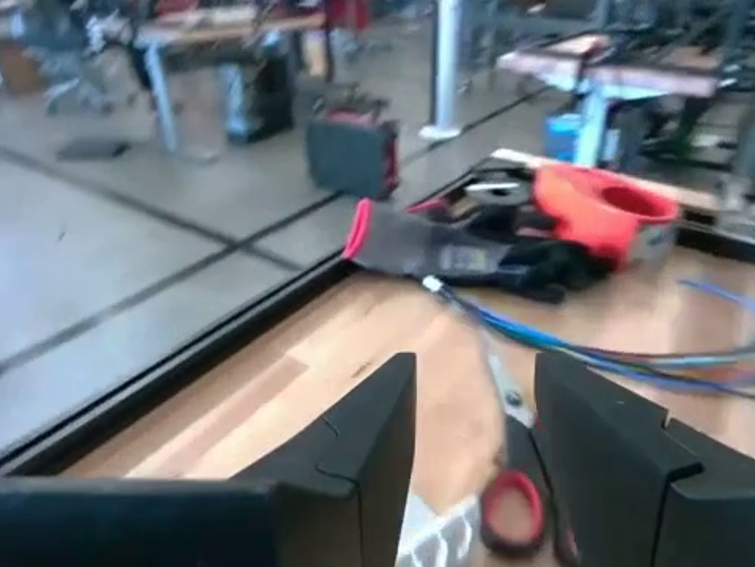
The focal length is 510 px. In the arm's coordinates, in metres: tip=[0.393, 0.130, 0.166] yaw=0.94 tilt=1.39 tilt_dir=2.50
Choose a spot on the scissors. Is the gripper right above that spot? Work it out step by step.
Scissors: pixel (518, 492)
Where the gripper would land: below the image
Offset right in the image ≈ 0.049 m
Offset up in the image ≈ 0.103 m
Image right, in the arm's axes = (cos(yaw), sin(yaw)) = (cos(0.94), sin(0.94)) = (0.590, 0.808)
Image up, in the arm's axes = (-sin(yaw), cos(yaw)) = (-0.808, 0.590)
Move = offset right × image right + offset up × image up = 0.049 × (0.590, 0.808) + 0.103 × (-0.808, 0.590) = (-0.054, 0.100) m
Goal = tip + move = (0.393, 0.130) + (-0.054, 0.100) = (0.339, 0.230) m
Distance to move = √((-0.054)² + 0.100²) = 0.114 m
Lined up (within 0.02 m)? 0.114 ≥ 0.02, so no
